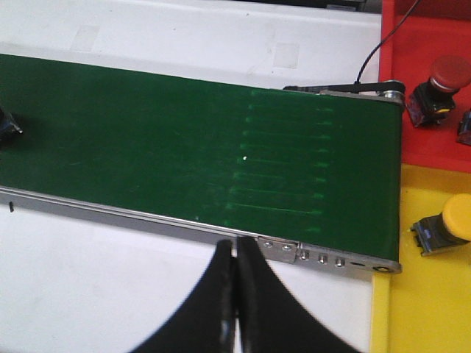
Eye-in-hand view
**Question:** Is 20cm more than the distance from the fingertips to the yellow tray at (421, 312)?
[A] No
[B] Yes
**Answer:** A

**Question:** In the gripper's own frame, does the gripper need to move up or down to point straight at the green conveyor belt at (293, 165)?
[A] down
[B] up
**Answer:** A

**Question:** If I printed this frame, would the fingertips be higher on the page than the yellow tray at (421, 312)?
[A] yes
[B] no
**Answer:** A

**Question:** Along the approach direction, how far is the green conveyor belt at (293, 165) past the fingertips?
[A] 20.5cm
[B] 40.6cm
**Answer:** A

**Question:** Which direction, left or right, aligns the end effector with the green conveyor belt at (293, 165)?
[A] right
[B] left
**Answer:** A

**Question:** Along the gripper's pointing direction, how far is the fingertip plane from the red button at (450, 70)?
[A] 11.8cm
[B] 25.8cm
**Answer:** B

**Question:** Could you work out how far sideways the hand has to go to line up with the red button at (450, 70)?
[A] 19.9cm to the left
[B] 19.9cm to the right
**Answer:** B

